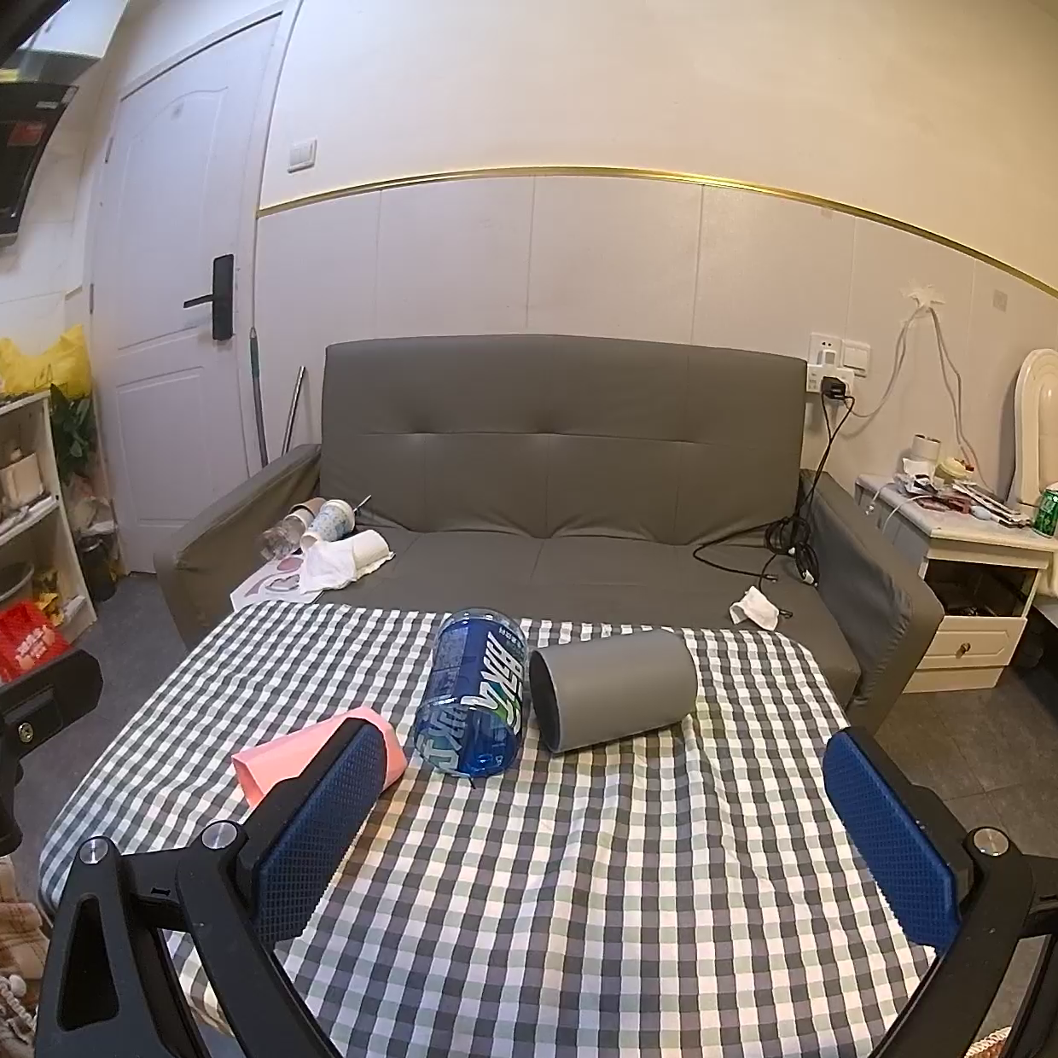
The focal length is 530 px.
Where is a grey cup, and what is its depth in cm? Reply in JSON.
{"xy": [613, 689], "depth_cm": 33.1}
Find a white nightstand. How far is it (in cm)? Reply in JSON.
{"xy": [971, 581], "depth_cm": 128.3}
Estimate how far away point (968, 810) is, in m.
0.849
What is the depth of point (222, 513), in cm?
86.1
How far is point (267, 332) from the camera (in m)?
1.134
